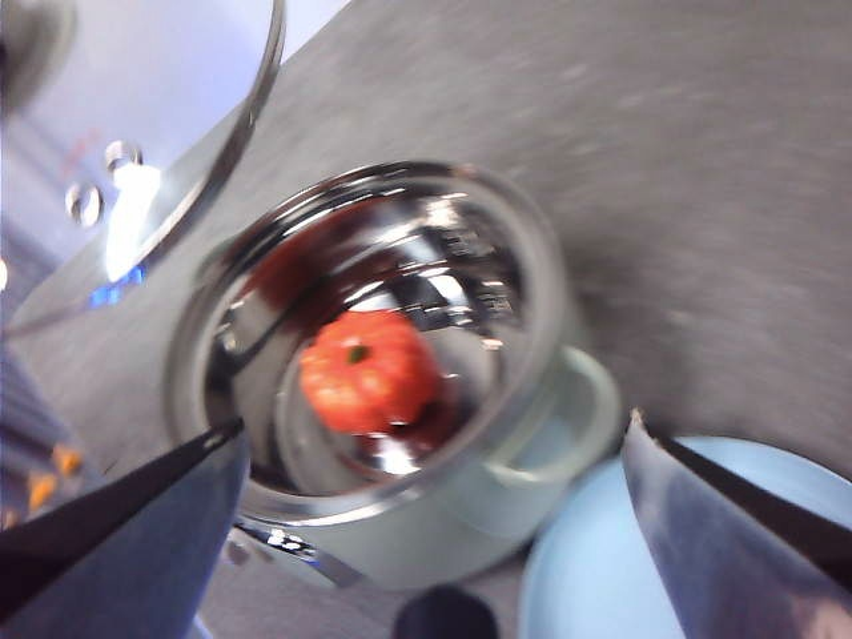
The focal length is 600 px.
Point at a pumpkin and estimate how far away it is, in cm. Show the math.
Location: (370, 376)
Endpoints: (314, 409), (422, 338)
Span in the image = √((422 − 314)² + (409 − 338)²) = 129 px
Physical span ≈ 7.6 cm
Depth = focal length × physical span / span in the image = 600 × 7.6 / 129 = 35.3 cm
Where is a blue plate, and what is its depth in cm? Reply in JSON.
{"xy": [593, 585], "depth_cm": 33.7}
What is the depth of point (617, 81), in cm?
57.4
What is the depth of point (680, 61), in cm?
55.9
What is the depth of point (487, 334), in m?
0.43
